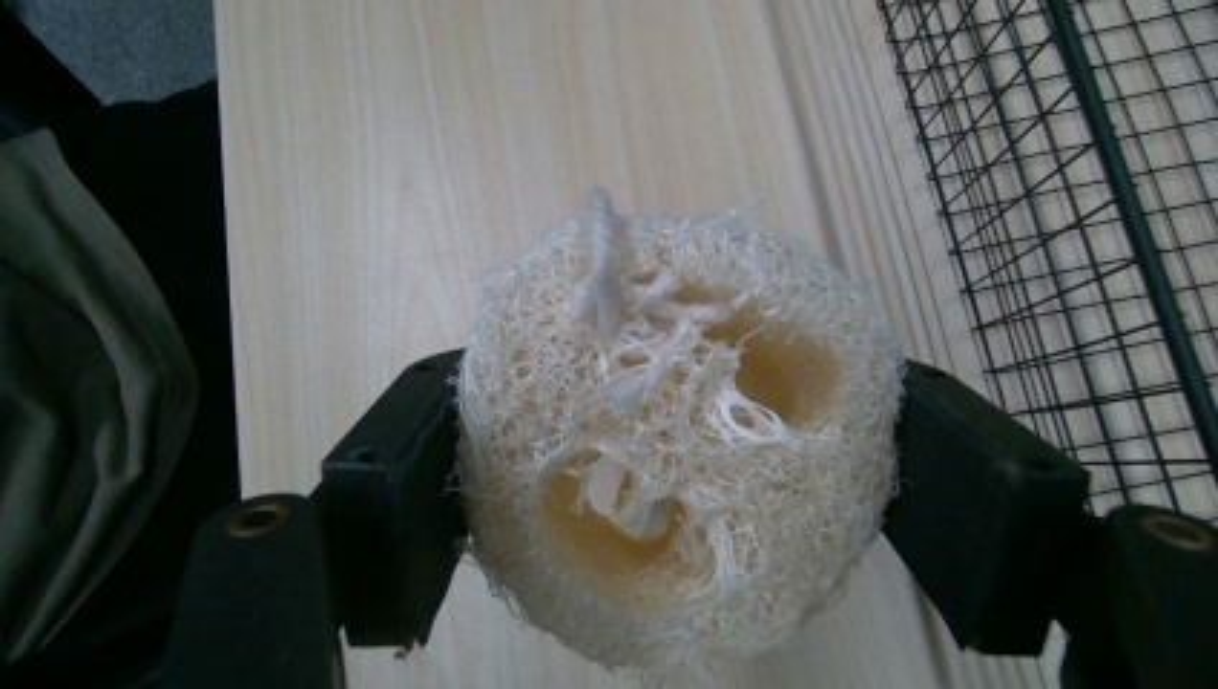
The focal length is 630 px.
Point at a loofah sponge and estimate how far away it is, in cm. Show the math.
Location: (679, 383)
Endpoints: (463, 420), (896, 450)
Apparent size = sqrt((896 - 463)^2 + (450 - 420)^2) = 434 px
Actual size: about 5.7 cm
Depth = focal length * actual size / apparent size = 630 * 5.7 / 434 = 8.3 cm
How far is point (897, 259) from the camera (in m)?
0.202
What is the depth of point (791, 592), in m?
0.077
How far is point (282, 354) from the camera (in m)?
0.216
